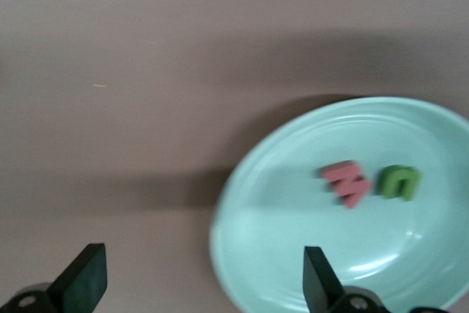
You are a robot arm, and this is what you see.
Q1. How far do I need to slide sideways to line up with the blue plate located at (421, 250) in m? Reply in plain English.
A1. Around 0.159 metres to the right.

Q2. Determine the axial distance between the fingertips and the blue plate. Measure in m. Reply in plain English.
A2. That'd be 0.086 metres.

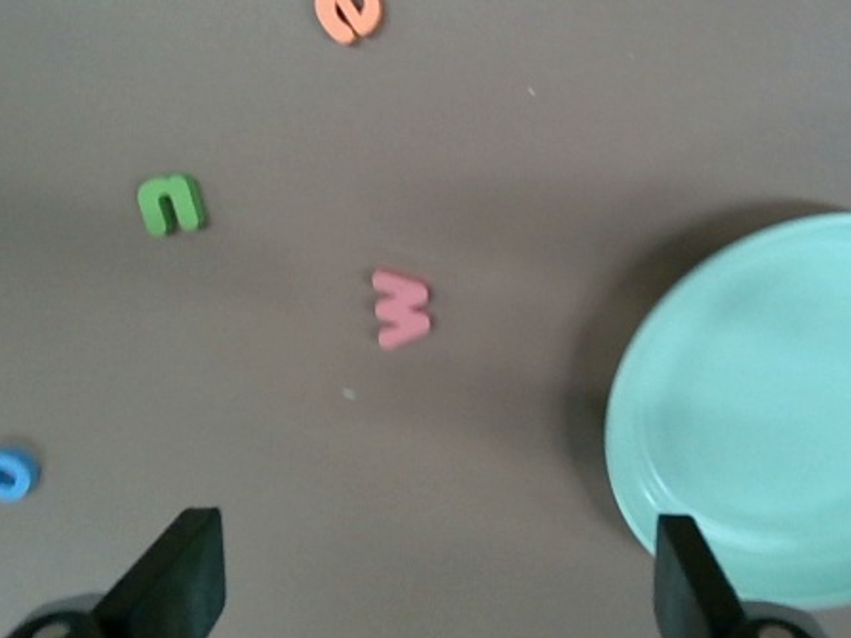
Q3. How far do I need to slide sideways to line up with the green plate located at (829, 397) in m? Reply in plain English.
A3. Around 0.172 metres to the right.

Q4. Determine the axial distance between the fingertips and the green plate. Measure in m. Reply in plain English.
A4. That'd be 0.182 metres.

